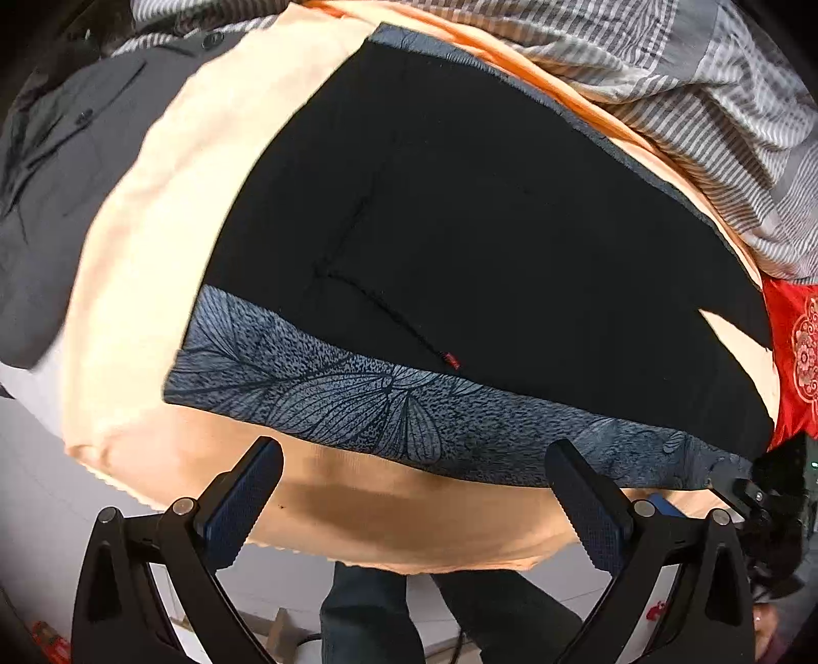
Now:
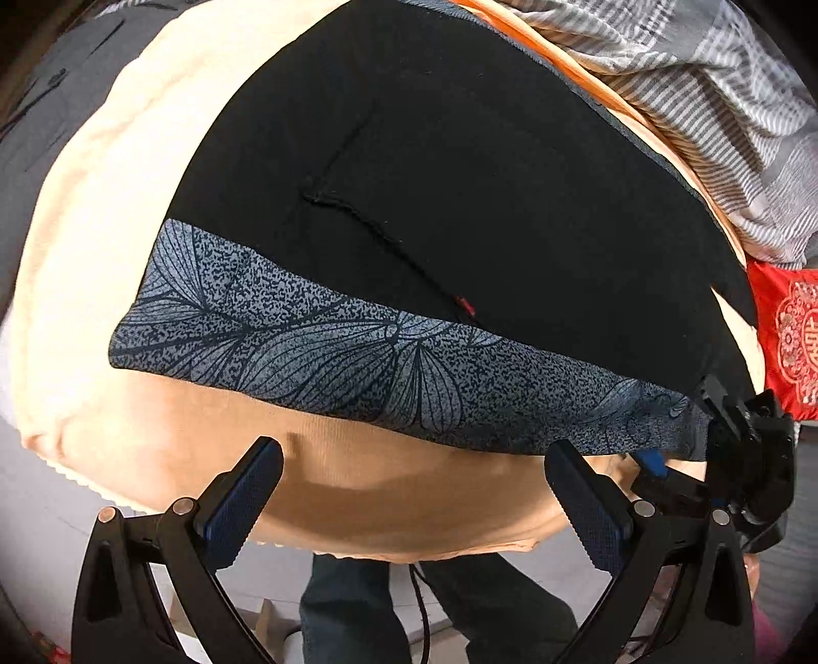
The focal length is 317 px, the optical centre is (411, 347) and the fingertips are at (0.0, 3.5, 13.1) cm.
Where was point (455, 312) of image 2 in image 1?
[443, 365]
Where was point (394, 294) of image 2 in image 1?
[393, 351]
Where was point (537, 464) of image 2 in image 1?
[520, 491]
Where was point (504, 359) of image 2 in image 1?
[481, 406]
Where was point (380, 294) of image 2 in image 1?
[381, 351]
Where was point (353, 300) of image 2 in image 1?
[357, 357]
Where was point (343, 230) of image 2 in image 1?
[351, 299]
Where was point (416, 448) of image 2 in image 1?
[410, 474]
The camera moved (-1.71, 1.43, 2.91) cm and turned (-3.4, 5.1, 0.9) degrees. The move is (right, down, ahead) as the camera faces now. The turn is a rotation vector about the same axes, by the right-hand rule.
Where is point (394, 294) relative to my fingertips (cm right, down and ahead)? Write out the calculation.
Same point in image 1: (393, 351)
Lens distortion: small
Corrected for the turn = (393, 351) rotated by (3.4, -5.1, -0.9) degrees = (364, 333)
Parallax in y = 333 − 294 = 39 px
Pixels from centre = 333 − 347 = -14 px
Depth = (focal length × move down − pixels from centre × move ahead) / parallax = (317 × 1.43 − (-14) × 2.91) / 39 = (453.31 − (-40.74)) / 39 = 494.05 / 39 = 12.7 cm
Right of the camera = (x − centre x) × depth / focal length = (394 − 411) × 12.7 / 317 = -0.7 cm
Down from the camera = (y − centre y) × depth / focal length = (294 − 347) × 12.7 / 317 = -2.1 cm
Offset = (right, down, depth) − fingertips = (-0.7, -2.1, 12.7) − (0.0, 3.5, 13.1) = (-0.7, -5.6, -0.4) cm
If I closed now, would that point be between the fingertips? no
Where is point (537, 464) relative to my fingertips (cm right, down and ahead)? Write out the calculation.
Same point in image 1: (520, 491)
Lens distortion: significant, but it mostly cancels in the depth
Corrected for the turn = (520, 491) rotated by (3.4, -5.1, -0.9) degrees = (489, 464)
Parallax in x = 489 − 537 = -48 px
Pixels from centre = 489 − 411 = 78 px
Depth = (focal length × move right − pixels from centre × move ahead) / parallax = (317 × (-1.71) − 78 × 2.91) / (-48) = (-542.07 − 226.98) / (-48) = -769.05 / (-48) = 16.0 cm
Right of the camera ≈ 7.1 cm
Down from the camera ≈ 6.6 cm
Offset = (right, down, depth) − fingertips = (7.1, 6.6, 16.0) − (0.0, 3.5, 13.1) = (7.1, 3.1, 2.9) cm
If I closed now, would that point be between the fingertips? no
